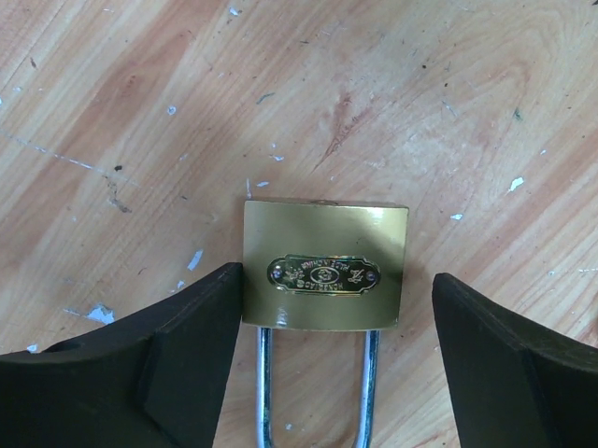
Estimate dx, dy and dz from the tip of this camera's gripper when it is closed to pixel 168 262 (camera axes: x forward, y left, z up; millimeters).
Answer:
(7, 63, 6)

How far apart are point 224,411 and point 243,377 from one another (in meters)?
0.017

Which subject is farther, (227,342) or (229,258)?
(229,258)

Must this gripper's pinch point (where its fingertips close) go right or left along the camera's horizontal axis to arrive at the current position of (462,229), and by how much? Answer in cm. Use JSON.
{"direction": "right", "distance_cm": 4.8}

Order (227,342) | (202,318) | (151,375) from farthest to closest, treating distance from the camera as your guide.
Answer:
(227,342) > (202,318) > (151,375)

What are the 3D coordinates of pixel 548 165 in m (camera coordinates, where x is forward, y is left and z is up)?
(0.146, -0.096, 0.023)

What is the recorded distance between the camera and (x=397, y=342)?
0.522 feet

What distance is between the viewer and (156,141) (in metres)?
0.148

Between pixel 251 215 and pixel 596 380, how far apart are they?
0.111 m

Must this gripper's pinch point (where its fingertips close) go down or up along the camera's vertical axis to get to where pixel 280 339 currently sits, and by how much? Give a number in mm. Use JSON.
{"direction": "down", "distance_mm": 25}

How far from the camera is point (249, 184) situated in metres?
0.150

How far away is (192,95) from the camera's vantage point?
0.145 metres

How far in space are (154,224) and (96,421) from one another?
0.095 m

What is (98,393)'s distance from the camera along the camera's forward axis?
0.064 metres

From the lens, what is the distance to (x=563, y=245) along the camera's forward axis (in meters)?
0.151

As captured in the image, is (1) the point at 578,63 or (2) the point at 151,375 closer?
(2) the point at 151,375

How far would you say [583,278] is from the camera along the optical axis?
153mm

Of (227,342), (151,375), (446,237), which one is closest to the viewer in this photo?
(151,375)

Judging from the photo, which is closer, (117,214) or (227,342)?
(227,342)

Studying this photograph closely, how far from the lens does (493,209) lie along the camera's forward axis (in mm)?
149

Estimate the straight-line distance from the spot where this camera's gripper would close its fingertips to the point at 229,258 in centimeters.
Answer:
4.2

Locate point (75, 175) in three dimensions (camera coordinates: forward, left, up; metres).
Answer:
(0.150, 0.078, 0.017)

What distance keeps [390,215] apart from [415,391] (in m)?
0.078

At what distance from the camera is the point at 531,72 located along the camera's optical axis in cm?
14.1

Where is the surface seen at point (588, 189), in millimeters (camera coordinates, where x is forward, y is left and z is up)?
(147, -114, 14)

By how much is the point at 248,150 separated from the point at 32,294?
0.096 metres

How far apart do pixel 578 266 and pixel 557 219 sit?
0.023 m
